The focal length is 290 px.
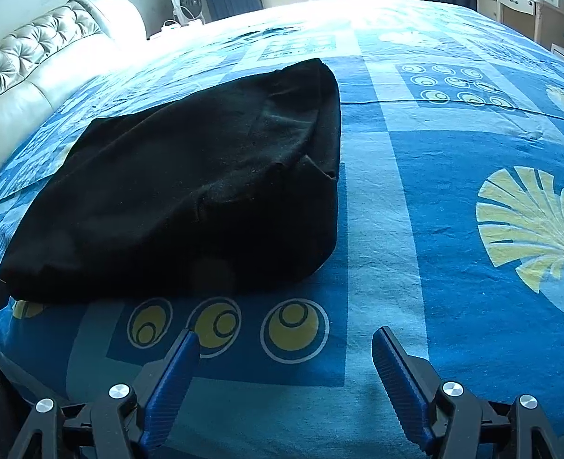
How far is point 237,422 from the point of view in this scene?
11.1 centimetres

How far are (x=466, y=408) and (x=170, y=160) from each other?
0.21 meters

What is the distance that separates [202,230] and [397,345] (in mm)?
96

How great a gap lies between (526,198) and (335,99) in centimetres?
16.0

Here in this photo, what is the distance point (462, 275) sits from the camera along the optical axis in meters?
0.13

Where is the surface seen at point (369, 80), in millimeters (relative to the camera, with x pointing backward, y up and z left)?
(-312, 188, -106)

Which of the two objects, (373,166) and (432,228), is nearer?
(432,228)

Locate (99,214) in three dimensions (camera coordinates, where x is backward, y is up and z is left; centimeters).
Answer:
(-16.8, 1.3, 12.5)

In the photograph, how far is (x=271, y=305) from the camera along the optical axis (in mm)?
149

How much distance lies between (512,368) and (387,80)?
329 mm

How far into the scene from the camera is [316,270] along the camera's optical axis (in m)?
0.15

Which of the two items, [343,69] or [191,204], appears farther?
[343,69]

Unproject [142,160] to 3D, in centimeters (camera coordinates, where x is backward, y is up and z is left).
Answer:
(-19.6, 5.4, 10.6)

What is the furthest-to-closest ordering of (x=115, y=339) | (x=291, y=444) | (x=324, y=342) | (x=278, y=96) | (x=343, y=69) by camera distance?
(x=343, y=69)
(x=278, y=96)
(x=115, y=339)
(x=324, y=342)
(x=291, y=444)

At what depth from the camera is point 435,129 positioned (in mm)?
223

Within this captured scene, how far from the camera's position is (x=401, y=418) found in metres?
0.07

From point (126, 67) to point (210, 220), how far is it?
129.6 cm

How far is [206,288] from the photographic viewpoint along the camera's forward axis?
15.8 cm

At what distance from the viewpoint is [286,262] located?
0.14 metres

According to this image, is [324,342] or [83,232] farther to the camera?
[83,232]

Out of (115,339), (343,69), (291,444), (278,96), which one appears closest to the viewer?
(291,444)

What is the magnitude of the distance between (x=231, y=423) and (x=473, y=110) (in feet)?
1.11

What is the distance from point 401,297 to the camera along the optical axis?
13.6 cm
